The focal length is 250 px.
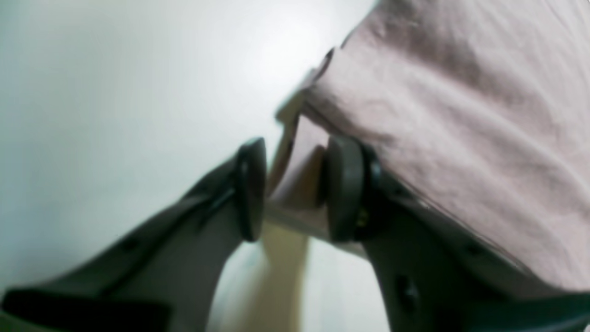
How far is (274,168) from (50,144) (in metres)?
0.081

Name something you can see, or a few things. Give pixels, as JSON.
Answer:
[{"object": "t-shirt", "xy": [461, 120]}]

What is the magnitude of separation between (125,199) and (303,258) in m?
0.082

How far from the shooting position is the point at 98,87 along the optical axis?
0.091 m

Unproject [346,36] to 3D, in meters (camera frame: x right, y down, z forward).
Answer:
(0.024, -0.067, 0.127)

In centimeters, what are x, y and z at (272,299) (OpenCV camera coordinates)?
(-1.3, 6.3, 12.0)

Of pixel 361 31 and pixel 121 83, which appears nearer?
pixel 121 83

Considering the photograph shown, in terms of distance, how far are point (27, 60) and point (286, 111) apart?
94mm

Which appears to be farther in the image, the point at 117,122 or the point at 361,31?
the point at 361,31

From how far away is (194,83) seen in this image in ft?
0.334

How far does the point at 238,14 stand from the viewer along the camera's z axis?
0.107 metres

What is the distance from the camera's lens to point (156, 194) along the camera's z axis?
0.099 m

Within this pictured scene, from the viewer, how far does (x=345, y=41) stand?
0.127m

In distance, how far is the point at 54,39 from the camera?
86 mm

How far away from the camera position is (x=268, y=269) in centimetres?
11.9

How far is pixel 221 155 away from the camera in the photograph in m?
0.106

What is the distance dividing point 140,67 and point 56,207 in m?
0.059
